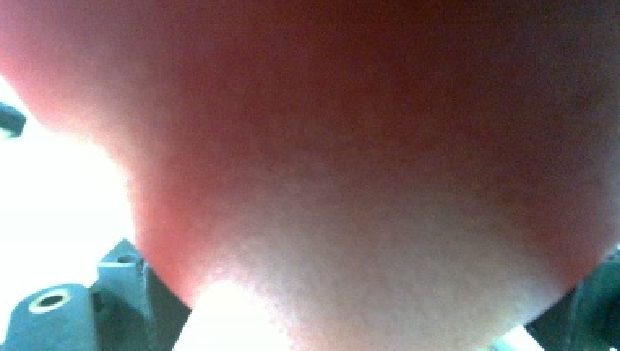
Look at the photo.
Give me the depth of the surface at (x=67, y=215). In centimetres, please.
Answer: 21.4 cm from the camera.
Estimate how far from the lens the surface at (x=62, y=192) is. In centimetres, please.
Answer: It's roughly 22.7 cm from the lens.
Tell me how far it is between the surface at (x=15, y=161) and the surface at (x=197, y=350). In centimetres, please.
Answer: It's about 20.4 cm.
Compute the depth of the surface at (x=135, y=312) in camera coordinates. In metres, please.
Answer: Depth: 0.067 m.
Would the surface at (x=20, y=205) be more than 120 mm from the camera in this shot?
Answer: yep
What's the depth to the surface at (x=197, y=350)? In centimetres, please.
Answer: Maybe 15.5 cm.
